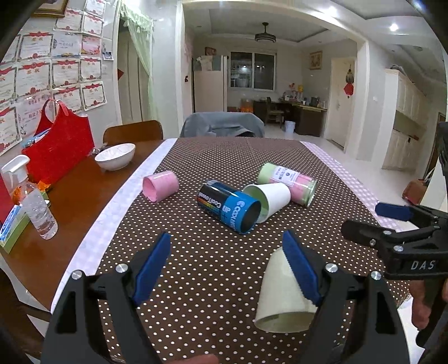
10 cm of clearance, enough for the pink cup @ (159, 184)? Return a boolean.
true
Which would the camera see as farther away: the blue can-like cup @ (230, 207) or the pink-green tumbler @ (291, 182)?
the pink-green tumbler
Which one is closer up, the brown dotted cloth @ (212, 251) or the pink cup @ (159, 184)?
the brown dotted cloth
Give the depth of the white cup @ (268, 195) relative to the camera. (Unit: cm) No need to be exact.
30 cm
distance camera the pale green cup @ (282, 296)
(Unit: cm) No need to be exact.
13 cm
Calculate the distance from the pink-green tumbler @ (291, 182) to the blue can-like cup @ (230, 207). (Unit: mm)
158 mm
